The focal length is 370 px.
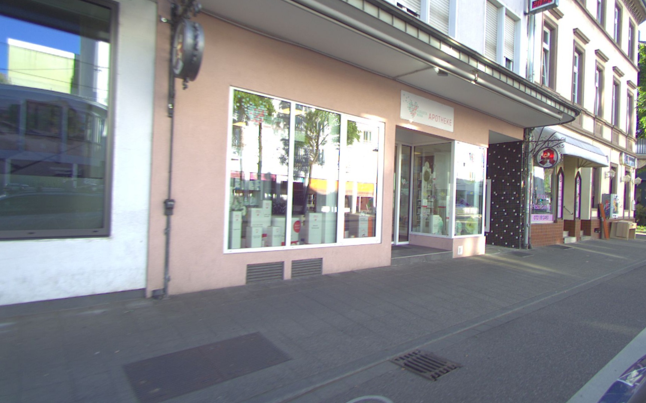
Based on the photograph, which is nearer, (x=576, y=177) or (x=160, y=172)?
(x=160, y=172)

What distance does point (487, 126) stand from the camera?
951cm

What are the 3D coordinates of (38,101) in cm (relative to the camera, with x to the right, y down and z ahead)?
(-312, -106, 412)

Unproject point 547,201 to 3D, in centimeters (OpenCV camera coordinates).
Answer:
(784, -1, 1281)

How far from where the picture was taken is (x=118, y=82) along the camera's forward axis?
4.25 meters

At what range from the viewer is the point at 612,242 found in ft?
45.4

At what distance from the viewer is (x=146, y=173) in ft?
14.9

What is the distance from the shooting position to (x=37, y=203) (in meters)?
3.90

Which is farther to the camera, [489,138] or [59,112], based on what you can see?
[489,138]

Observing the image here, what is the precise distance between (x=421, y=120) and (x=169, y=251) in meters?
5.49

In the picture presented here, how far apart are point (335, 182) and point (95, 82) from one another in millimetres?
3723

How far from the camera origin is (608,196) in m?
16.2

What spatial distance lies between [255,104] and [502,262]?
6.48m

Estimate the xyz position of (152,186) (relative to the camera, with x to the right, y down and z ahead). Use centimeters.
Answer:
(-206, -18, 455)

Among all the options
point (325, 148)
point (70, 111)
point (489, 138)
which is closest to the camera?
point (70, 111)

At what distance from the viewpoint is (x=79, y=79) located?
4.59 meters

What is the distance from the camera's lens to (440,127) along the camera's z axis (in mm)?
8183

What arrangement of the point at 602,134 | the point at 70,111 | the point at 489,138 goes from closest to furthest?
the point at 70,111 → the point at 489,138 → the point at 602,134

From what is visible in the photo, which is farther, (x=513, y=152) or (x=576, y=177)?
(x=576, y=177)

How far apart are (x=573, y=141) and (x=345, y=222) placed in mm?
8352

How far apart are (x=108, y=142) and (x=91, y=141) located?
0.82 feet

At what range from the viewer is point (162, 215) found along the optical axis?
4.63 metres

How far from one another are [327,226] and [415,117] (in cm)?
301
